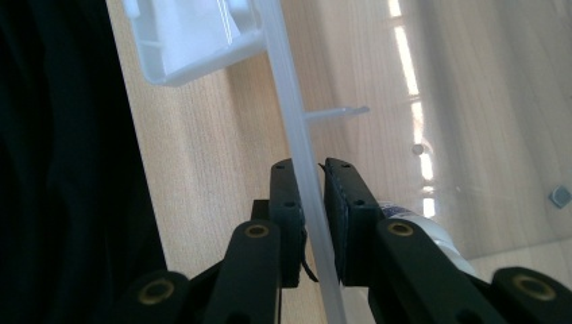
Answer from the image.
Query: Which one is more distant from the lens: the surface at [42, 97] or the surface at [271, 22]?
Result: surface at [42, 97]
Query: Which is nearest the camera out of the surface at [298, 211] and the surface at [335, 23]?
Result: surface at [298, 211]
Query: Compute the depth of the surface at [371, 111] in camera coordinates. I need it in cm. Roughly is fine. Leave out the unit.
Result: 17
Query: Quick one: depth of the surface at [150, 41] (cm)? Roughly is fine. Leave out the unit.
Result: 10
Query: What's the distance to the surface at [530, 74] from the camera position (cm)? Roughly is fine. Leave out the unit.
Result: 17
